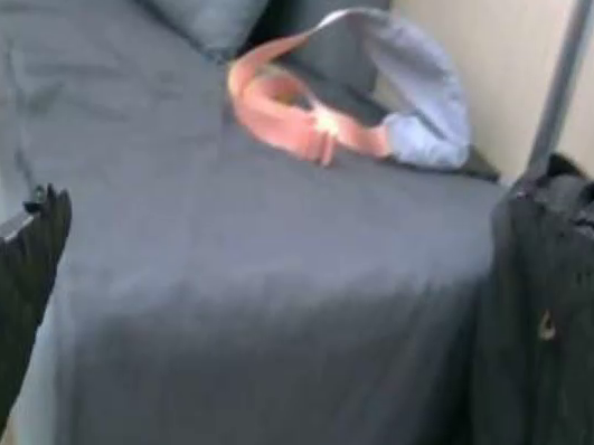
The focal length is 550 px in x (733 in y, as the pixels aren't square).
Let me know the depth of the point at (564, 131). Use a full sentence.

The point at (564, 131) sits 88.1 centimeters from the camera.

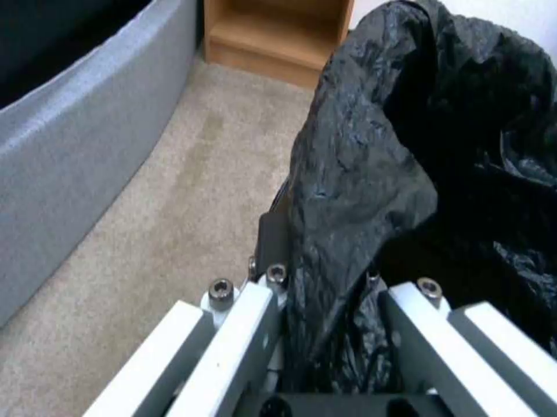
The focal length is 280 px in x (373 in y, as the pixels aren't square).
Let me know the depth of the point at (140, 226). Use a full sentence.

The point at (140, 226) sits 51.0 centimeters from the camera.

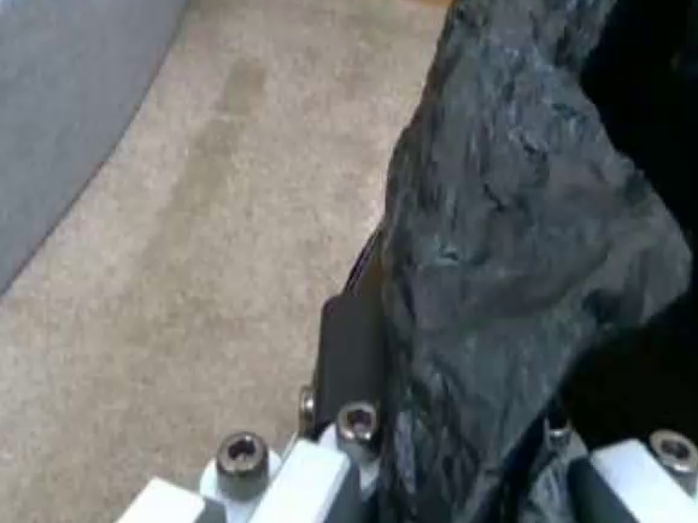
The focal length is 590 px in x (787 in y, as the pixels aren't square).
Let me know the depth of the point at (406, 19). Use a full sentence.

The point at (406, 19) sits 84.4 centimeters from the camera.

